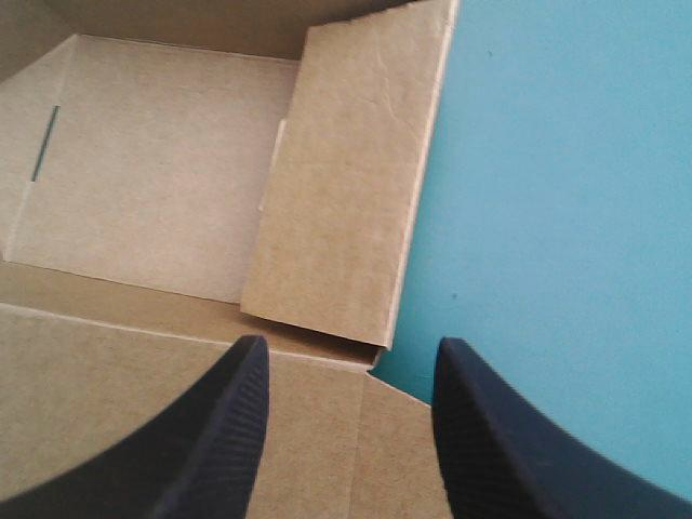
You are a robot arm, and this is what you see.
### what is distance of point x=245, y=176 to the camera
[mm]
375 mm.

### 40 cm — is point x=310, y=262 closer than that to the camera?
Yes.

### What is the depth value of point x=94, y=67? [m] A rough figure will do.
0.40 m.

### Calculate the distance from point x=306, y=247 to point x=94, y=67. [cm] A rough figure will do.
25 cm.

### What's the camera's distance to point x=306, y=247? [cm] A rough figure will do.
27 cm.

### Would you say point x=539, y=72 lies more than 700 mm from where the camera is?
No.

